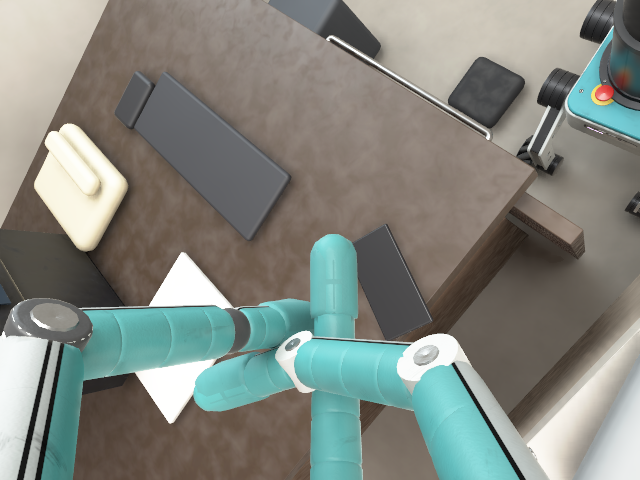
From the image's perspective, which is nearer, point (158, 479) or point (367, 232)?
point (367, 232)

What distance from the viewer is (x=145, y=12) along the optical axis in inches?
45.46

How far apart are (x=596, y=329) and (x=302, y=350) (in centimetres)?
110.6

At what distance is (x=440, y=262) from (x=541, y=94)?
61.2 centimetres

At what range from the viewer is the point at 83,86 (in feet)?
4.144

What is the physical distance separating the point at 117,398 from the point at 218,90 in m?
0.755

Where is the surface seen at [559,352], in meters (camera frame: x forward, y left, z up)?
(1.327, -0.684, -0.322)

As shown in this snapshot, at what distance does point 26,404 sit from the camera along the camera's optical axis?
0.220 ft

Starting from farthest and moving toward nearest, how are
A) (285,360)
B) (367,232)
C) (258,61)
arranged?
(258,61) > (367,232) > (285,360)

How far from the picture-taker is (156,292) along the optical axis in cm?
106.3

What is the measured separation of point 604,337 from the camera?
31.76 inches

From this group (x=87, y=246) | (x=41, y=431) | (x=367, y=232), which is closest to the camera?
(x=41, y=431)

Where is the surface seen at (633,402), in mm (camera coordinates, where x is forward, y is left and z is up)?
(514, -347, -180)

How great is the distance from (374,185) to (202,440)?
0.632m

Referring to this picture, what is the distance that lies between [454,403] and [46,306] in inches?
3.04

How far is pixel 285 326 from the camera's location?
144 millimetres

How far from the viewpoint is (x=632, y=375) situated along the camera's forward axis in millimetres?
533

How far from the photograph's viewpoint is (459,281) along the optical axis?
1045mm

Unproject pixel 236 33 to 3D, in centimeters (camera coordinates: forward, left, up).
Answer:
(99.8, 17.9, 44.4)

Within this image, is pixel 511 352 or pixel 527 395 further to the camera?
pixel 511 352

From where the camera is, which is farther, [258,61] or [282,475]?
[258,61]

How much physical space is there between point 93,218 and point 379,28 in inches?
46.92

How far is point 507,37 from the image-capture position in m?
1.461
